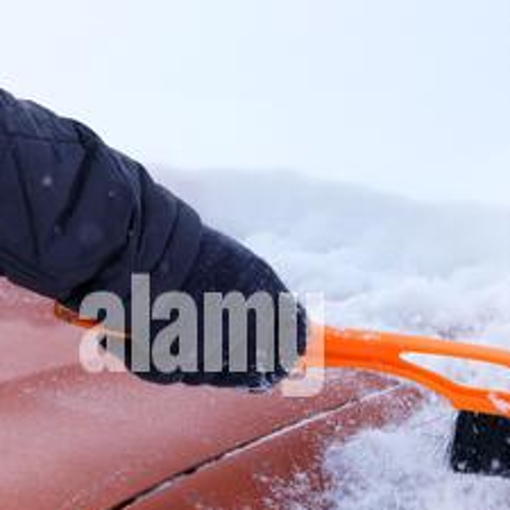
Width-wise, the black glove comes in at 10.7 cm.
Between the orange snow brush near column 502, row 411 and the black glove near column 230, row 350, the distance is 19.8 cm.
The orange snow brush near column 502, row 411 appears at a camera distance of 101.9 cm.
